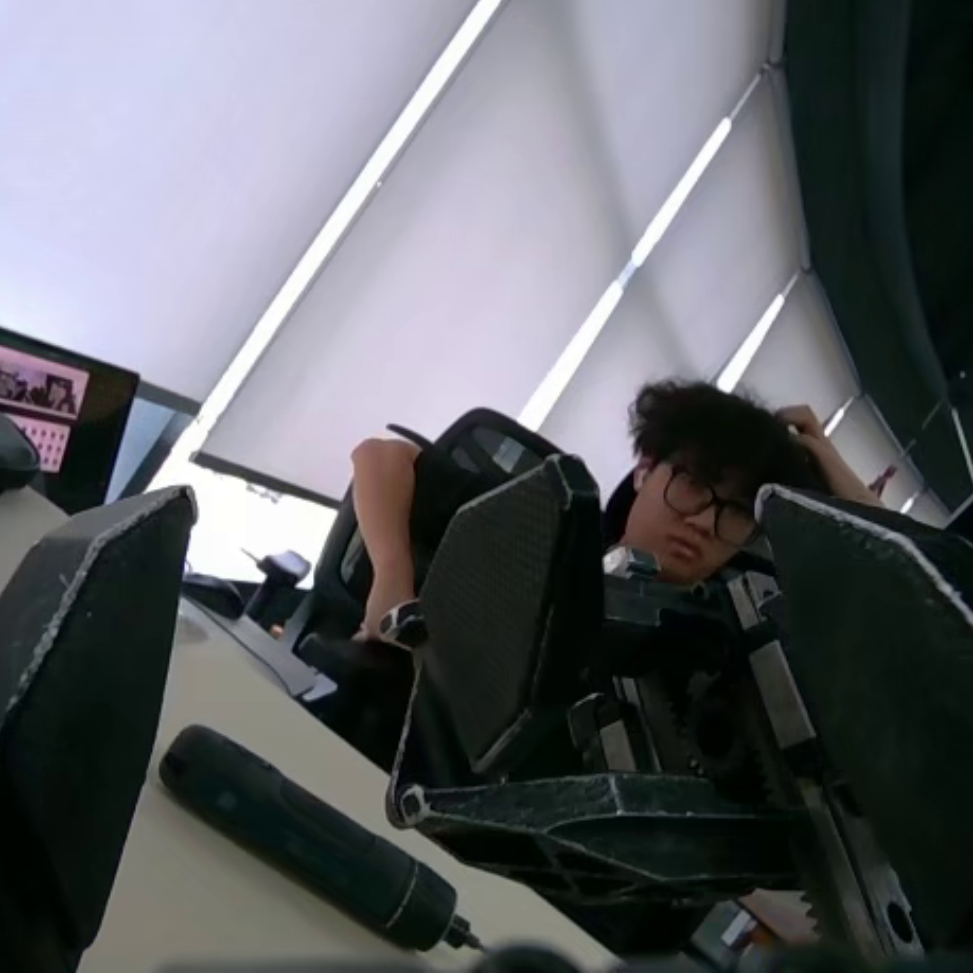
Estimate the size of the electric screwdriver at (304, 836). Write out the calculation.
Actual size ≈ 19.9 cm
Opposite edges: (170, 749), (463, 940)
Size in pixels = √((463 − 170)² + (940 − 749)²) = 350 px
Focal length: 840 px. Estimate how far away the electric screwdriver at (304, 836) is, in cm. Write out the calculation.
Distance from the camera = focal length × actual size ÷ size in pixels = 840 × 19.9 ÷ 350 = 47.8 cm
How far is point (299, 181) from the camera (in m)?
1.402
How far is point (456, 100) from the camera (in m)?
1.585
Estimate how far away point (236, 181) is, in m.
1.283
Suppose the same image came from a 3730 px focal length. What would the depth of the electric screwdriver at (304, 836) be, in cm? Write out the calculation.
Distance from the camera = focal length × actual size ÷ size in pixels = 3730 × 19.9 ÷ 350 = 212.1 cm
